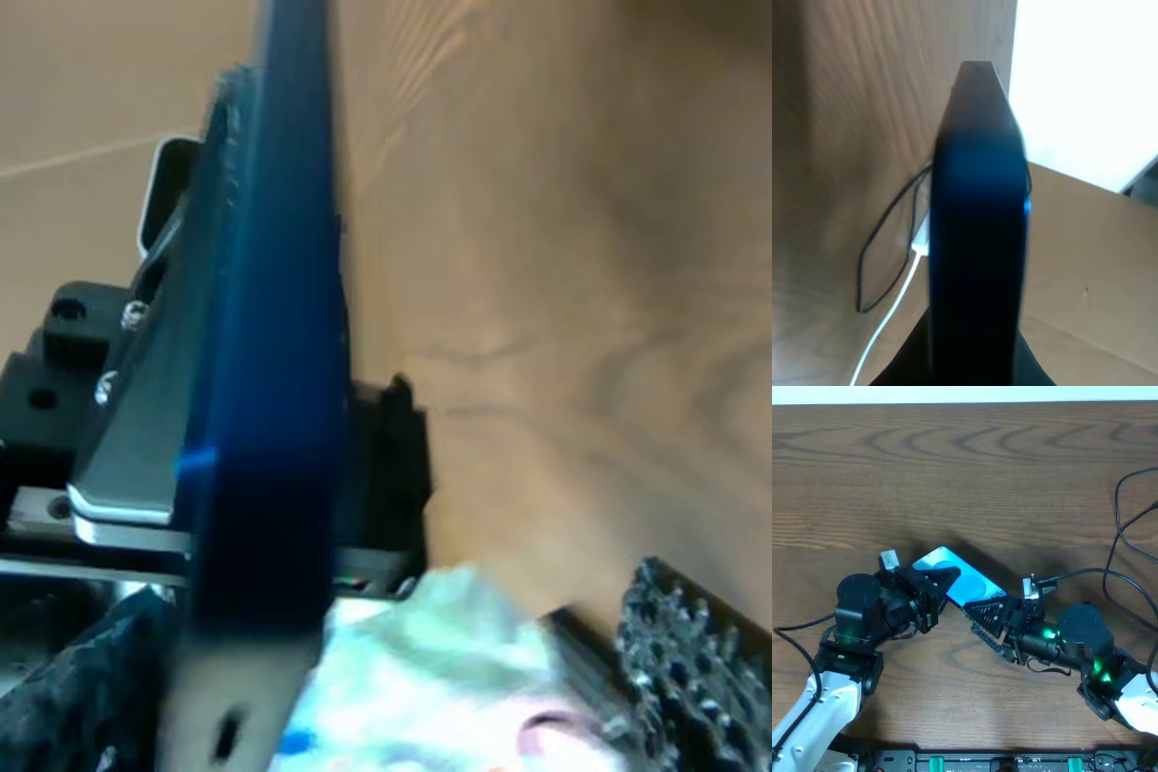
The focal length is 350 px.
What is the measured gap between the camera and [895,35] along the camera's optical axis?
0.903 ft

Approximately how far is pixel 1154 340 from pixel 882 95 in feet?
3.011

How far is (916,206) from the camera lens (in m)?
0.511

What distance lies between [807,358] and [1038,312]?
68.2 cm

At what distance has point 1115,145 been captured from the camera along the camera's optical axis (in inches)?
31.96

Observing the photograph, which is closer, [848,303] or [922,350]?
[922,350]

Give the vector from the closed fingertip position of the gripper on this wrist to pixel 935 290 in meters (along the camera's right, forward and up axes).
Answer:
(-0.005, -0.045, 0.020)

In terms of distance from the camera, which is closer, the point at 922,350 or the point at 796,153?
the point at 922,350

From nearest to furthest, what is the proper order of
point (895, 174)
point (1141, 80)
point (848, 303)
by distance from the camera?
point (895, 174) → point (848, 303) → point (1141, 80)

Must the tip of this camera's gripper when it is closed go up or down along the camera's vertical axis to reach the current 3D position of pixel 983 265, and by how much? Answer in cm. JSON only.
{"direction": "up", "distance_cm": 2.4}

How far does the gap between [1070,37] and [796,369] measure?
0.607m

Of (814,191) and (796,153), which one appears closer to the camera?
(796,153)

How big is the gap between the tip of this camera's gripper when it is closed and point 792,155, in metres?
0.180

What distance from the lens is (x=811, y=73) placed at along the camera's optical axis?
0.686 ft

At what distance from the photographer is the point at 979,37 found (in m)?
0.460

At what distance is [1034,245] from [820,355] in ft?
2.257

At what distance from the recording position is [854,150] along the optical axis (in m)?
0.290

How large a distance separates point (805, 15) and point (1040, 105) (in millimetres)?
669

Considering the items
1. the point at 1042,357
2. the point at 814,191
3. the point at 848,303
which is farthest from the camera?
the point at 1042,357

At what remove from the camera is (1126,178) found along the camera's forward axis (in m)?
0.924

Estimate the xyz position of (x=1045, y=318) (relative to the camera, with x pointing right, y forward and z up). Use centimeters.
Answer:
(21.3, 92.2, -33.3)

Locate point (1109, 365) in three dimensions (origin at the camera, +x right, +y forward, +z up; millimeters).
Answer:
(364, 866, -434)

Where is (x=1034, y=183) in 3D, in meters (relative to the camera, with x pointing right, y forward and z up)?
(0.209, 1.048, 0.027)

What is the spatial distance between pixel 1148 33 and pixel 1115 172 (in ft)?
1.533

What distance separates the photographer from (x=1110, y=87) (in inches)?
25.47

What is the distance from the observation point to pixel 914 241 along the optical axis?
1.844 feet

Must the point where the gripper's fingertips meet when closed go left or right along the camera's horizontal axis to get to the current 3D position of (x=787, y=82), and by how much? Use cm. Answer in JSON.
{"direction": "left", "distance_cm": 10.0}
